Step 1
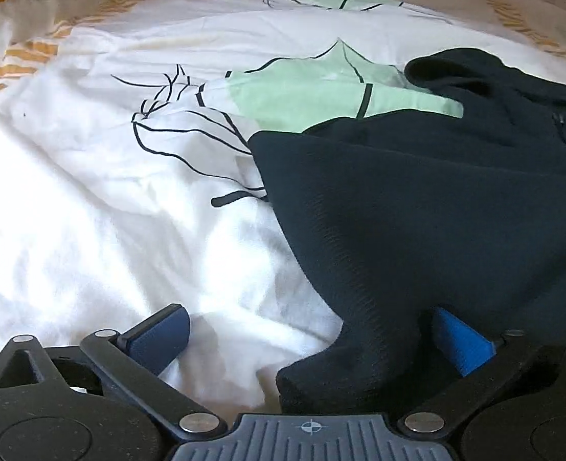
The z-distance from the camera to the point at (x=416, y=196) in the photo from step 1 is 15.5 cm.
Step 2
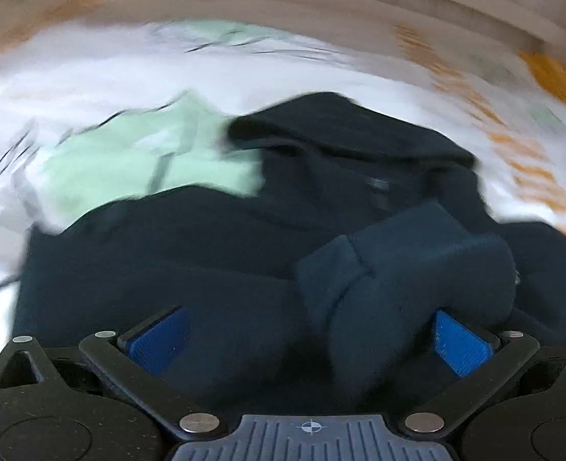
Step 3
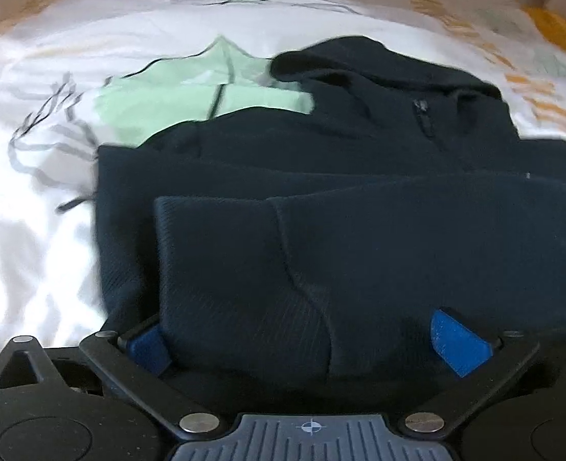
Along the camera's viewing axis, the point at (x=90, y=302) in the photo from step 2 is 16.4 cm out.
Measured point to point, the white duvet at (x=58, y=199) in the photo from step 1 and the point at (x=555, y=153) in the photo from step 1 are 30.9 cm apart.
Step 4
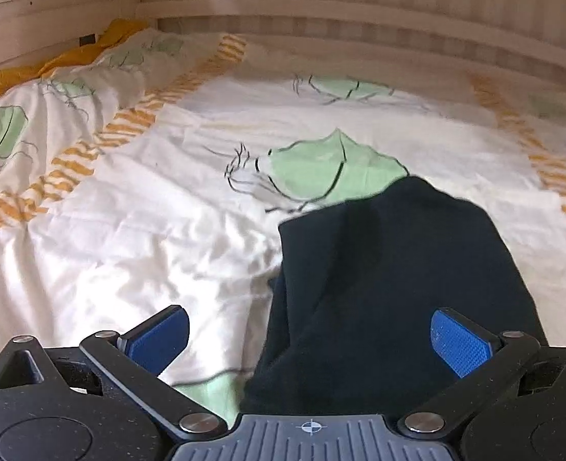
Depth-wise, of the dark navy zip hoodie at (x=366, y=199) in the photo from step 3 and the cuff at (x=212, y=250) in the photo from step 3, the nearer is the cuff.
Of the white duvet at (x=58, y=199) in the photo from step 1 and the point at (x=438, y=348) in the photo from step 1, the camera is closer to the point at (x=438, y=348) in the photo from step 1.
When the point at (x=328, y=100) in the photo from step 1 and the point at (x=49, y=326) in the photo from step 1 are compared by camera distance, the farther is the point at (x=328, y=100) in the photo from step 1.
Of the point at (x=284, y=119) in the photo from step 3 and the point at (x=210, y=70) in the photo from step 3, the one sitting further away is the point at (x=210, y=70) in the photo from step 3.
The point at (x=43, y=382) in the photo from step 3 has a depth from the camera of 6.6 cm.
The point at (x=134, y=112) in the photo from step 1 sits 24.3 cm from the camera.
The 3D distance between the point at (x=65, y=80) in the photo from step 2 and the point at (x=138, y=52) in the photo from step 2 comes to 11.0 cm.
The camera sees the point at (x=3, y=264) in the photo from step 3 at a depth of 15.6 cm.
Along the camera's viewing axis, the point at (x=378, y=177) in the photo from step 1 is 16.0 cm out.
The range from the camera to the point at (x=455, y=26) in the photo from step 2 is 90.8 cm.
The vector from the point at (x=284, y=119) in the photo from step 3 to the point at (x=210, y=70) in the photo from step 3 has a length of 15.9 cm.
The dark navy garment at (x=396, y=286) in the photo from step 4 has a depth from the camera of 26.9 cm.
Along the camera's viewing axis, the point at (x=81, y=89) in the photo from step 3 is 30.7 cm out.
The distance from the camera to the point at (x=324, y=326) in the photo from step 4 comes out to 24.5 cm.
